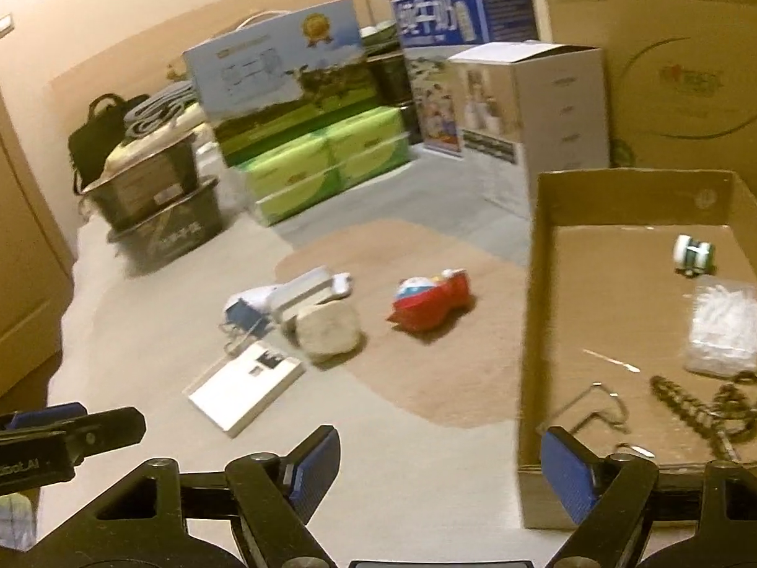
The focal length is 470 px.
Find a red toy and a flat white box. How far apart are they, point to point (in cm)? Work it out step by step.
Red toy: pixel (433, 298), depth ≈ 37.1 cm
Flat white box: pixel (246, 384), depth ≈ 38.3 cm
Offset across the image ≈ 18.0 cm
Depth offset = 38.3 − 37.1 = 1.2 cm
Distance = √(offset across the image² + depth offset²) = √(18.0² + 1.2²) = 18.0 cm
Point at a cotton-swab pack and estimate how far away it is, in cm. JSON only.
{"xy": [723, 329], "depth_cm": 28.8}
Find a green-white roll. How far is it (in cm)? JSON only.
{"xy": [693, 253], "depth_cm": 35.9}
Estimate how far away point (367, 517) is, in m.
0.267
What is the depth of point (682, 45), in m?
0.352
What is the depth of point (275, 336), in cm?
43.1
